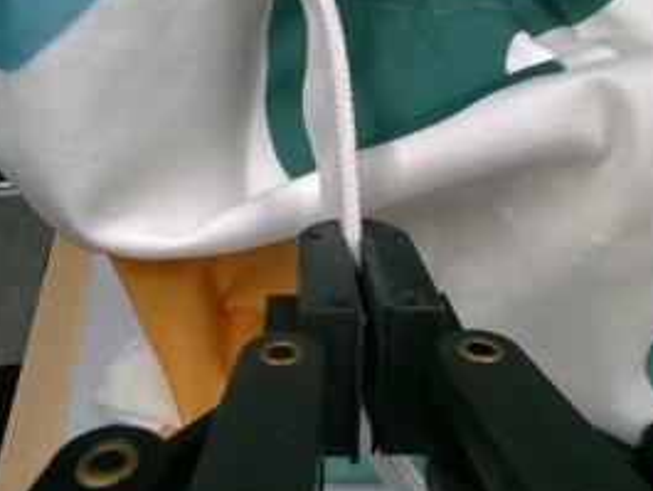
Question: Estimate the camera's range to the white handle strap at column 333, row 117. Give it in millimetres. Tell me briefly.
Answer: It's about 112 millimeters away.

Question: Identify the one closer to the camera: point column 422, row 282 or point column 452, row 213. Tell me briefly.
Answer: Point column 422, row 282 is closer to the camera.

Question: What's nearer the camera in this picture, point column 326, row 228 or point column 425, row 208? Tell me briefly.
Answer: Point column 326, row 228 is the nearer one.

Question: In three-dimensional space, how far apart are the white handle strap at column 333, row 117 and point column 646, row 166? Give it in millimetres. Tell me briefly.
Answer: I get 64 millimeters.

Question: Which is the far one, point column 580, row 33 or point column 50, row 144? Tell me briefly.
Answer: That would be point column 580, row 33.

Question: Taking 54 millimeters as the threshold, is point column 646, row 166 beyond it from the camera?
Answer: yes

